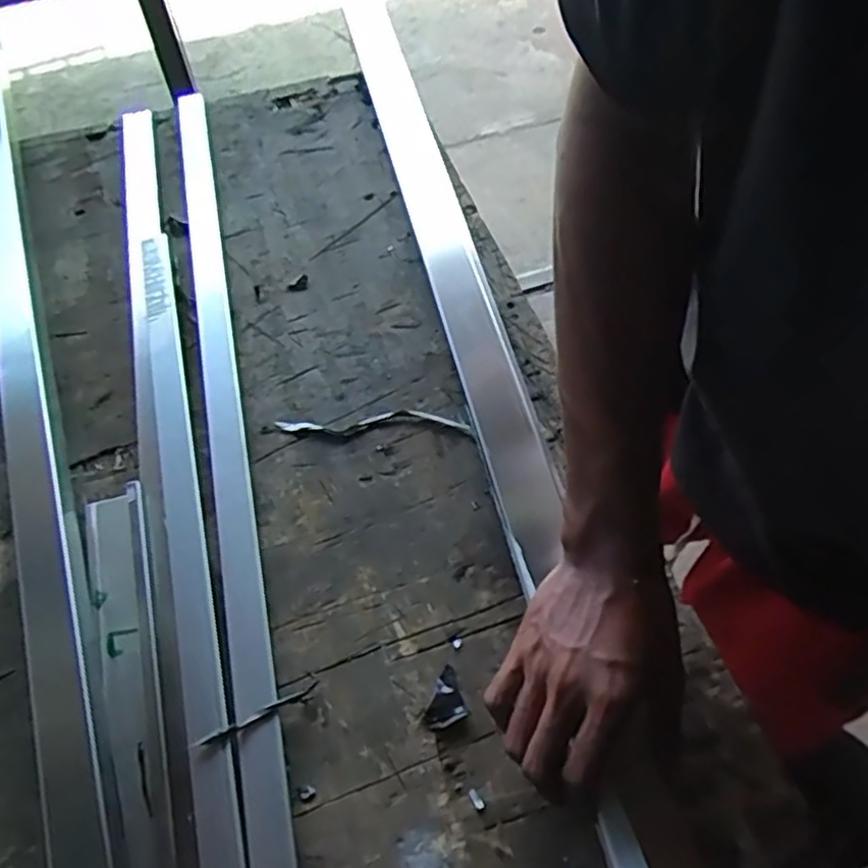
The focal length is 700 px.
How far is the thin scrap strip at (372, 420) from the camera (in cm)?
56.2
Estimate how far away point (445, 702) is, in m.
0.450
